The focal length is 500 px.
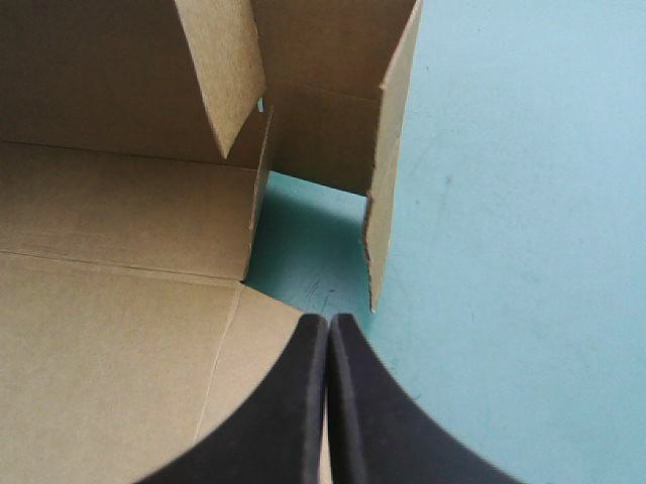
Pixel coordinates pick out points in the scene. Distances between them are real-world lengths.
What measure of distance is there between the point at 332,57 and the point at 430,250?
0.174 m

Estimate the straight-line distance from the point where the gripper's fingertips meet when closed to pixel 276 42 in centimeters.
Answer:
20.7

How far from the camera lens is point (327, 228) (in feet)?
1.304

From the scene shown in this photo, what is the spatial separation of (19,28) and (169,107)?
0.091 metres

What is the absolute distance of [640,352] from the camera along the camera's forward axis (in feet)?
1.125

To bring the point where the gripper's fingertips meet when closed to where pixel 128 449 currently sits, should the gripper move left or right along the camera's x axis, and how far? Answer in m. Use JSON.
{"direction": "left", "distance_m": 0.118}

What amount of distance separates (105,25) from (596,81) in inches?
17.63

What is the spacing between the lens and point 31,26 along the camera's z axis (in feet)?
0.910

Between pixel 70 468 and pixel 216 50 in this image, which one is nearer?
pixel 216 50

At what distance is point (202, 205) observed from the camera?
397 mm

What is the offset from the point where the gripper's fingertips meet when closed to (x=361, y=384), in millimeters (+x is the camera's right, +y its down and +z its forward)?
(6, -3, -36)

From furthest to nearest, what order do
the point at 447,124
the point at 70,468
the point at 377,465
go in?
the point at 447,124, the point at 70,468, the point at 377,465

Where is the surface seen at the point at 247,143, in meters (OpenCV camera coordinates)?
(-0.055, -0.056, 0.374)

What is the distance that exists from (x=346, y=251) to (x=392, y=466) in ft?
1.062

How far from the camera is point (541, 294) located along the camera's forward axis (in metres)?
0.366

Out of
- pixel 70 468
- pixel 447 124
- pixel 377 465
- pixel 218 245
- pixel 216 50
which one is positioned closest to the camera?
pixel 377 465

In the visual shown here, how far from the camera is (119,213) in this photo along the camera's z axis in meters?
0.392

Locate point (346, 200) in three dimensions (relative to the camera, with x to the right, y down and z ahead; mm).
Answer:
(21, -15, 413)

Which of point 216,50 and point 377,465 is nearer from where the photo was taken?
point 377,465

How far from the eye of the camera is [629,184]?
0.424m

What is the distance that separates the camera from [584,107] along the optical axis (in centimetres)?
47.4

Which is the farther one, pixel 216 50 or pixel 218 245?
pixel 218 245

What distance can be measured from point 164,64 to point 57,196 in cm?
17.5

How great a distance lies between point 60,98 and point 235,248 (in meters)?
0.157

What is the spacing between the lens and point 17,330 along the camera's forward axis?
1.129 ft

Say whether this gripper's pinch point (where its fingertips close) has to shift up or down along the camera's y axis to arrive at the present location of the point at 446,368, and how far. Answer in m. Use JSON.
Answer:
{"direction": "down", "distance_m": 0.068}

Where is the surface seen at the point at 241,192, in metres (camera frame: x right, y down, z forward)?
(-0.065, -0.021, 0.403)
